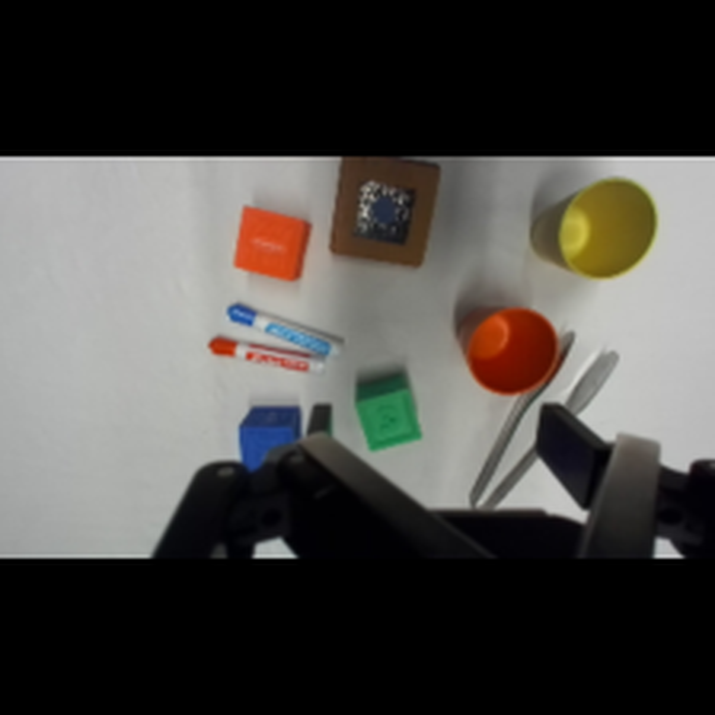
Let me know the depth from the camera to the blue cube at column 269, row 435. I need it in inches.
about 15.7 inches
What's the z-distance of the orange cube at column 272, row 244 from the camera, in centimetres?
about 35.2 centimetres
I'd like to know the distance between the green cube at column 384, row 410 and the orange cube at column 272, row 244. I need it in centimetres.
about 19.5 centimetres
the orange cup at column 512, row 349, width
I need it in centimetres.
about 9.2 centimetres
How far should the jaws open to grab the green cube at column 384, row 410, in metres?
about 0.059 metres
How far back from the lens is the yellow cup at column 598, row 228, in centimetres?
about 38.2 centimetres
